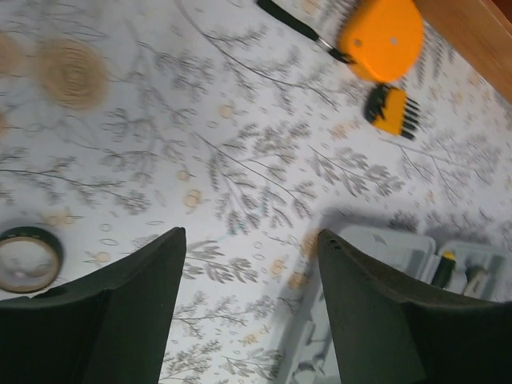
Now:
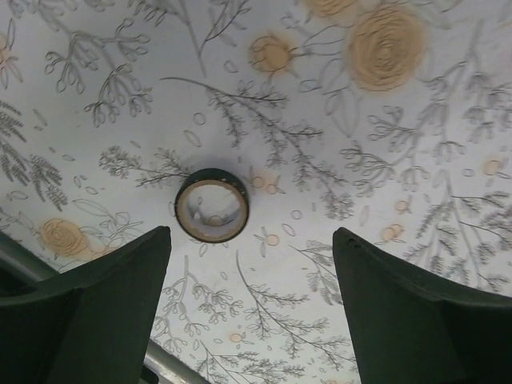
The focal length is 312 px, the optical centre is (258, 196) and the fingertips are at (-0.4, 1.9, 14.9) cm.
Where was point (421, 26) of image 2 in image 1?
[86, 45]
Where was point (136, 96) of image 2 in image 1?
out of view
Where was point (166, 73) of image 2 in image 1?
out of view
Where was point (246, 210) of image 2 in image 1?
[54, 248]
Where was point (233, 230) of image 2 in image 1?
[52, 268]
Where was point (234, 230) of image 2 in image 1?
[54, 268]
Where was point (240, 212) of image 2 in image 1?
[48, 252]
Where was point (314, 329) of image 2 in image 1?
[197, 305]
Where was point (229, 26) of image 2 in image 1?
out of view
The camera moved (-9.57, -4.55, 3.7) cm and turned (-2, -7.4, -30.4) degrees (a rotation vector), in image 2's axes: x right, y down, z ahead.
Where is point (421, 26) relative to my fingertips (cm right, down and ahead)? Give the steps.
Same point in image 1: (86, 45)
Lens distortion: small
Without the rotation = (86, 45) rotated by (2, 7.4, 30.4) degrees = (229, -17)
Parallax in x = 229 − 421 = -192 px
Pixels from centre = 229 − 258 = -29 px
Depth = (focal length × move right − pixels from centre × move ahead) / parallax = (312 × (-9.57) − (-29) × 3.7) / (-192) = (-2985.84 − (-107.3)) / (-192) = -2878.54 / (-192) = 15.0 cm
Right of the camera ≈ 8.0 cm
Down from the camera ≈ -8.3 cm
From the fingertips = (right, down, depth) − fingertips = (8.0, -8.3, 15.0) − (-0.4, 1.9, 14.9) = (8.4, -10.2, 0.1) cm
If I closed now, would that point be between the fingertips? no
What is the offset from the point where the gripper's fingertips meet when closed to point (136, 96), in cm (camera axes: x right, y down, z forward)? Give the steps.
Same point in image 1: out of view, so can't triangulate
Estimated depth ≈ 15.7 cm
Right of the camera = (x − centre x) × depth / focal length = (136 − 258) × 15.7 / 312 = -6.1 cm
Down from the camera = (y − centre y) × depth / focal length = (96 − 196) × 15.7 / 312 = -5.0 cm
From the fingertips = (right, down, depth) − fingertips = (-6.1, -5.0, 15.7) − (-0.4, 1.9, 14.9) = (-5.7, -6.9, 0.8) cm
If I closed now, would that point be between the fingertips? no
